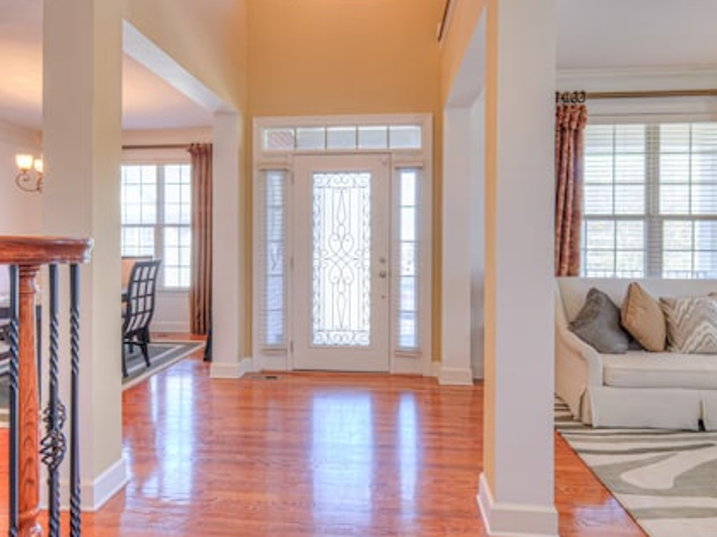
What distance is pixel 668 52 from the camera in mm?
4200

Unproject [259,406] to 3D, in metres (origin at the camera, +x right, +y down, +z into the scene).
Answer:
(-0.73, 1.00, 3.76)

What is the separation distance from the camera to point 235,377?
14.8 ft

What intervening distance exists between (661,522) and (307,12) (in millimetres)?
4527

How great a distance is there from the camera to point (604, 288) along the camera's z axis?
406 cm

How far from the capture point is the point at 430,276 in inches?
182

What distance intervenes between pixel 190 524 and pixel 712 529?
7.21 feet

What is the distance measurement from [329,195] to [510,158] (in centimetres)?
273

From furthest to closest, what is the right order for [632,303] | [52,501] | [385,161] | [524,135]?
[385,161]
[632,303]
[524,135]
[52,501]

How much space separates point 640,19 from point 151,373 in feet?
16.0

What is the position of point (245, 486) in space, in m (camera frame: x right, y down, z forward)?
(-0.56, 1.07, 2.54)

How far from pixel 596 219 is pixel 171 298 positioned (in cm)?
526

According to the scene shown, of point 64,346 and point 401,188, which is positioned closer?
point 64,346

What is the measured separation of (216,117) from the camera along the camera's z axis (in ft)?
14.7

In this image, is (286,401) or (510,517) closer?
(510,517)

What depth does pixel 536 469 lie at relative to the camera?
7.17 feet

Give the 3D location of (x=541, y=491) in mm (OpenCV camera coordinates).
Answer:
(754, 921, 2184)

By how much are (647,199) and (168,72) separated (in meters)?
4.13

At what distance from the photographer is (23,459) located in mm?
1195

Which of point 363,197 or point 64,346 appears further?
point 363,197

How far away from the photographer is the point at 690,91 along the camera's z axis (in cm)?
448

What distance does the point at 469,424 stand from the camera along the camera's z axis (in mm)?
3453

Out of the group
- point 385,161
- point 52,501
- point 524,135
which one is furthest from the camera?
point 385,161
